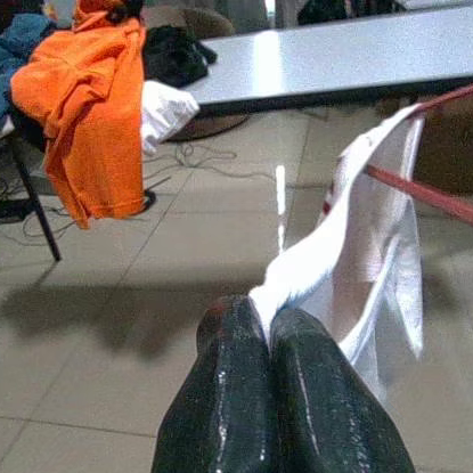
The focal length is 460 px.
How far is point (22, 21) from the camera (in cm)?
89.2
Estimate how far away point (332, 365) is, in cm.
7.0
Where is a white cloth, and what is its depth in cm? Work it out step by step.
Location: (168, 107)
Edges: (143, 117), (192, 117)
Size in the image = 192 - 143 = 49 px
Actual size ~ 8.2 cm
Depth = focal length * actual size / size in the image = 460 * 8.2 / 49 = 77.0 cm
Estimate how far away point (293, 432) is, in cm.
6.3
